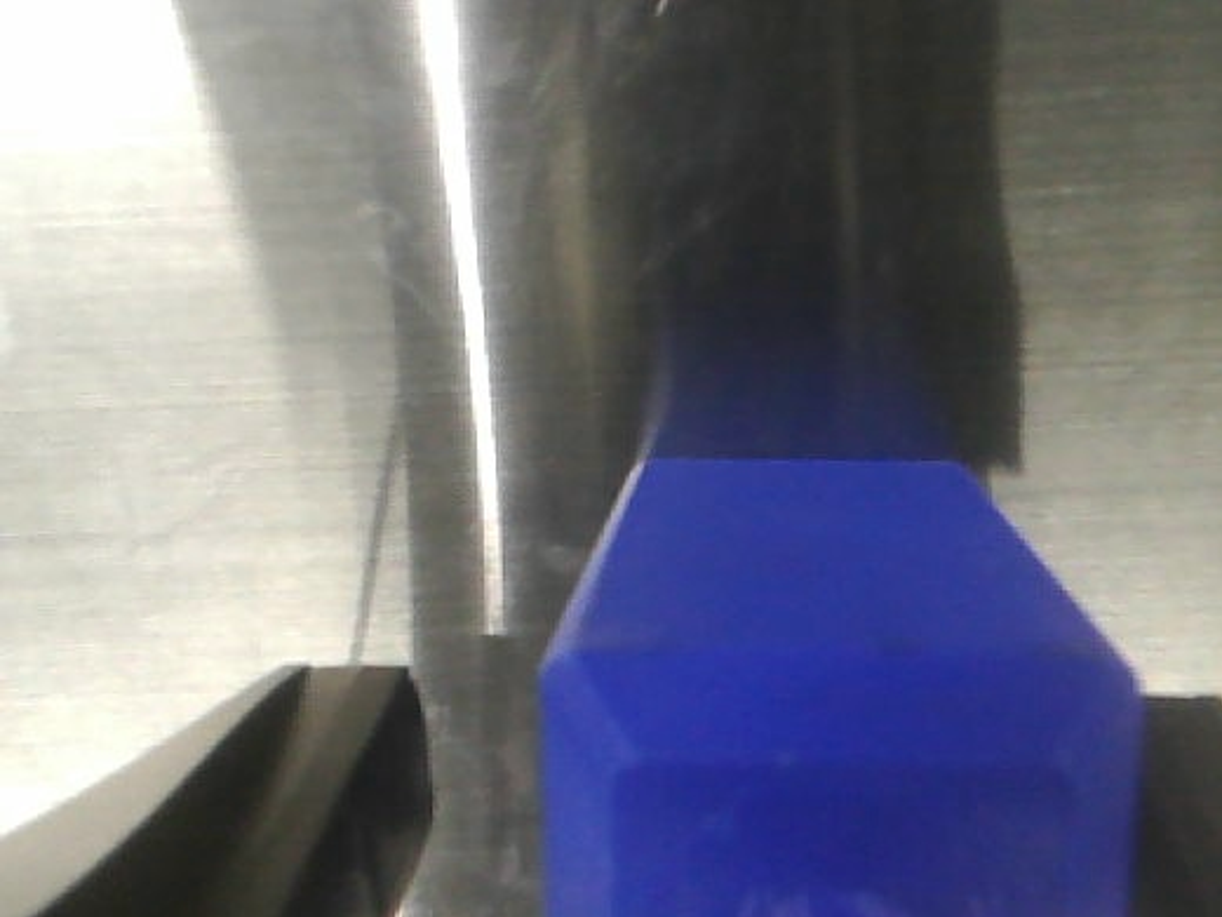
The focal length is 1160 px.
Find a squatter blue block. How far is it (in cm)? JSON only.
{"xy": [842, 732], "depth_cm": 8.1}
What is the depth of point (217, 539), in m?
0.156
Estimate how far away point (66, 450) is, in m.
0.152
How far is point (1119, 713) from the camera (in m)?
0.085
